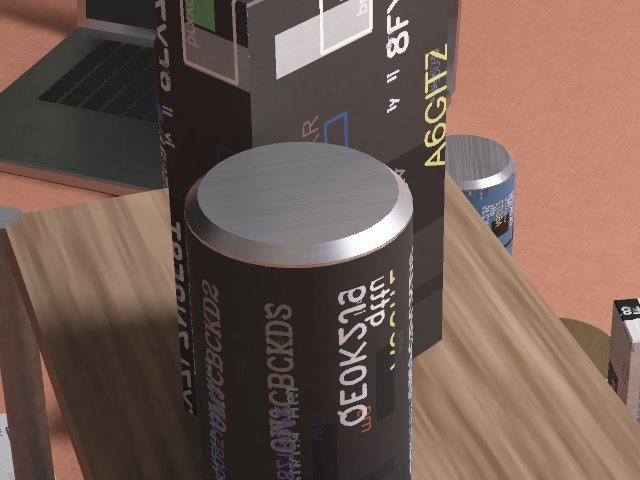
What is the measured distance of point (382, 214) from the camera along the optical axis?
53.5 cm

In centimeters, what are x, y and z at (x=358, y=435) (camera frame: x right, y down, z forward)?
(1.1, 5.7, 55.8)

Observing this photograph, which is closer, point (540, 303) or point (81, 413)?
point (81, 413)

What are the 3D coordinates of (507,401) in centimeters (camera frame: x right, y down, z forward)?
(6.5, 5.6, 66.2)

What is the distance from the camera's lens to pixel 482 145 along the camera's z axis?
1.192 metres

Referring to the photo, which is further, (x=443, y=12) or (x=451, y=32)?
(x=451, y=32)

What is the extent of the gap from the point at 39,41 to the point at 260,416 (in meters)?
1.099

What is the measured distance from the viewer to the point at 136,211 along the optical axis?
30.50 inches

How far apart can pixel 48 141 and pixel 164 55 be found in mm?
863

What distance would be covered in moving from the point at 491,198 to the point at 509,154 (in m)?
0.037

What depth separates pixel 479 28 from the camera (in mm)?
1611

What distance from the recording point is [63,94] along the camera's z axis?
4.908 ft

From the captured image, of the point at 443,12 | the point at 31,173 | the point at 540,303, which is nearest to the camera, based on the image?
the point at 443,12

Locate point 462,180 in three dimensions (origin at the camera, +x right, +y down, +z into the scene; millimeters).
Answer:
(86, -36, 1156)

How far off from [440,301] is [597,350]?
48.8 cm

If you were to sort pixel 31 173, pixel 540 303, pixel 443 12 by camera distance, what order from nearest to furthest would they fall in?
pixel 443 12, pixel 540 303, pixel 31 173

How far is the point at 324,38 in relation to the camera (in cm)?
58.1

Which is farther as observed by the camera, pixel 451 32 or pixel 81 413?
pixel 451 32

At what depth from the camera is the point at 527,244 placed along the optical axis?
132.1cm

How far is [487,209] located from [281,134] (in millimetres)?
595

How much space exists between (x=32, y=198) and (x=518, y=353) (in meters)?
0.758

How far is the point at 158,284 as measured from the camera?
729mm

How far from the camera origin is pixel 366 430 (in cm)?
55.9
